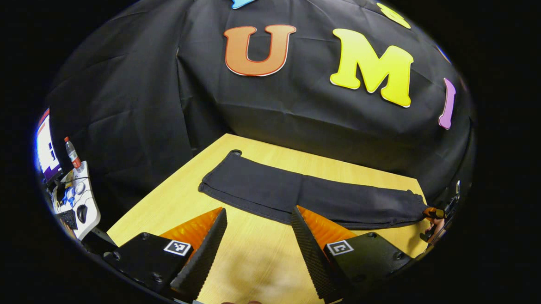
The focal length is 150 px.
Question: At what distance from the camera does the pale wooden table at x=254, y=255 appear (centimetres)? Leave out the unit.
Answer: 24.6

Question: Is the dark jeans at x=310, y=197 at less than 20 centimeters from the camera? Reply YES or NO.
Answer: NO

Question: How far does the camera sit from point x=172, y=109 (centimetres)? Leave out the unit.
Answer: 61.5

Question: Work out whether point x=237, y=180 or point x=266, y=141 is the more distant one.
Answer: point x=266, y=141

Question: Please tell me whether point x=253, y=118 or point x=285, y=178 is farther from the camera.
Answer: point x=253, y=118

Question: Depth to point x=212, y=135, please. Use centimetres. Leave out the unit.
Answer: 74.3

